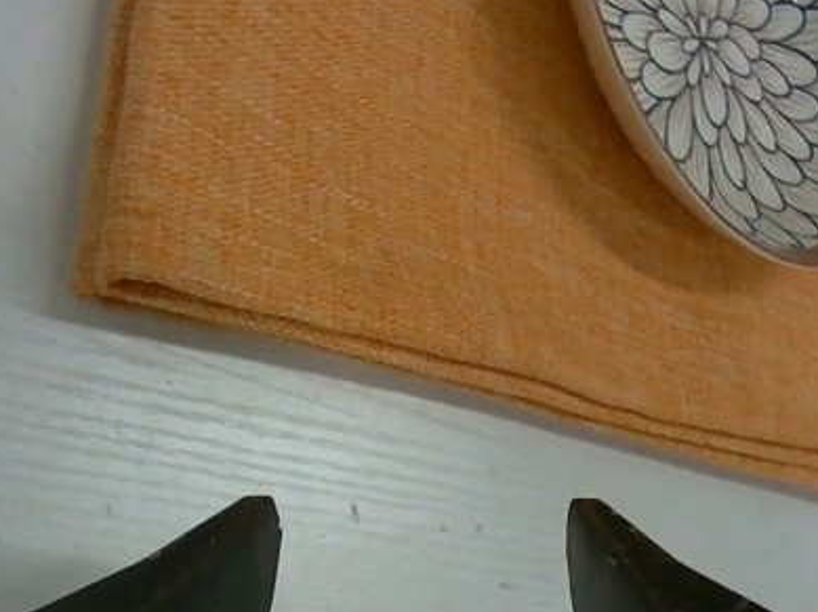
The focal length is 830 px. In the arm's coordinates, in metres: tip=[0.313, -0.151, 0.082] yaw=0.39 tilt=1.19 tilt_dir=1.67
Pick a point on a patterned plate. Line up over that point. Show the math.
Patterned plate: pixel (734, 26)
Where the gripper would land: (266, 540)
Offset right in the picture: about 0.188 m
Offset up in the picture: about 0.221 m
Picture right, in the arm's axes = (cos(yaw), sin(yaw)) = (cos(0.39), sin(0.39)) = (0.925, 0.380)
Picture up, in the arm's axes = (-sin(yaw), cos(yaw)) = (-0.380, 0.925)
Move = offset right * picture right + offset up * picture up = 0.188 * (0.925, 0.380) + 0.221 * (-0.380, 0.925) = (0.090, 0.276) m
New position = tip + move = (0.313, -0.151) + (0.090, 0.276) = (0.403, 0.125) m
Distance to move = sqrt(0.090^2 + 0.276^2) = 0.290 m
Lined up already (within 0.02 m)? 0.290 >= 0.02, so no
